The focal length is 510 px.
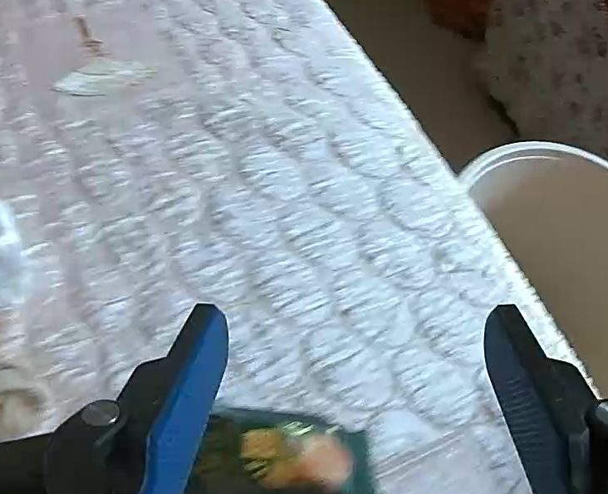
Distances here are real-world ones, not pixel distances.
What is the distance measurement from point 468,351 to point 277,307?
3.60 inches

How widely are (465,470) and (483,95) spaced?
0.978 m

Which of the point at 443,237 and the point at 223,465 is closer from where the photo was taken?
the point at 223,465

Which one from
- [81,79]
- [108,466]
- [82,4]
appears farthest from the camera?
[82,4]

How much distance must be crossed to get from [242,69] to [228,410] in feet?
0.736

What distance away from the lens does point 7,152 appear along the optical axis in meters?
0.264

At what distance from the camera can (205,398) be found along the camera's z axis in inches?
4.01

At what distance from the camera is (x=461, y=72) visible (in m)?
1.054

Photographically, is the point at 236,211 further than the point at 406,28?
No

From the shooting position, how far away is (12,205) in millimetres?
245

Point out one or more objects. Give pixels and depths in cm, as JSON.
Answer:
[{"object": "bed", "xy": [221, 145], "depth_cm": 28.3}, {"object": "green wrapper", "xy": [283, 462], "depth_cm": 17.1}]

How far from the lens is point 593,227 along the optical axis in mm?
465

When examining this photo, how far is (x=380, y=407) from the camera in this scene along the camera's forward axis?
0.691 feet

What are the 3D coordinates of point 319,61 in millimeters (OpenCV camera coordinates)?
(9, -127, 333)

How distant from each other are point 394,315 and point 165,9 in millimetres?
286

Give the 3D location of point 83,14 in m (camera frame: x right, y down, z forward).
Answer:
(-0.178, -0.175, 0.343)

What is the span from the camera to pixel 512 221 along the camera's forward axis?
1.659ft

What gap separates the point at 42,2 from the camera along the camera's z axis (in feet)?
1.146
